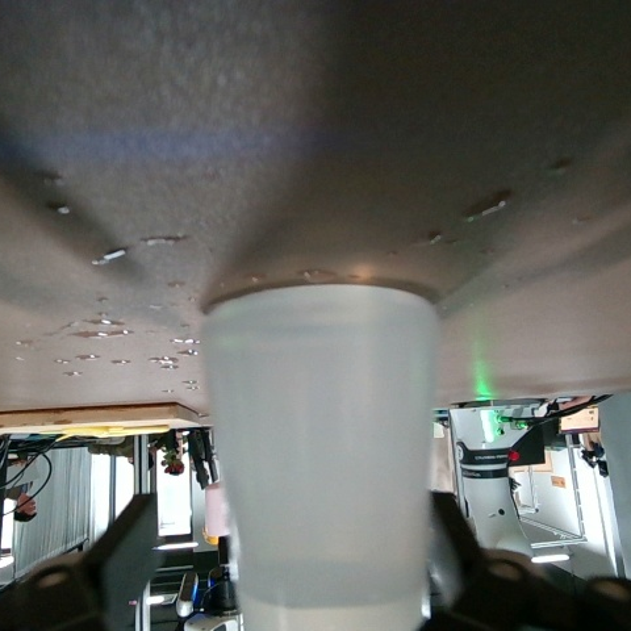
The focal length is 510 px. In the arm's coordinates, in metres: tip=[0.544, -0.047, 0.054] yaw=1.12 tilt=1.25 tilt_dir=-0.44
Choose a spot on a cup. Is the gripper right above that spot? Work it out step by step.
Cup: at (322, 368)
Spot straight below the gripper: (288, 326)
Offset right in the picture ~ 0.011 m
Offset up in the picture ~ 0.049 m (measured in the arm's xy plane; from this camera angle, the point appears below the landing spot)
Picture right, in the arm's axes = (cos(yaw), sin(yaw)) = (cos(1.12), sin(1.12)) = (0.436, 0.900)
Picture up, in the arm's axes = (-sin(yaw), cos(yaw)) = (-0.900, 0.436)
Move = offset right * picture right + offset up * picture up = 0.011 * (0.436, 0.900) + 0.049 * (-0.900, 0.436) = (-0.039, 0.031) m
Target = tip + move = (0.544, -0.047) + (-0.039, 0.031) = (0.505, -0.016) m
Distance to move = sqrt((-0.039)**2 + 0.031**2) = 0.050 m
Lined up (within 0.02 m)? 0.050 >= 0.02, so no
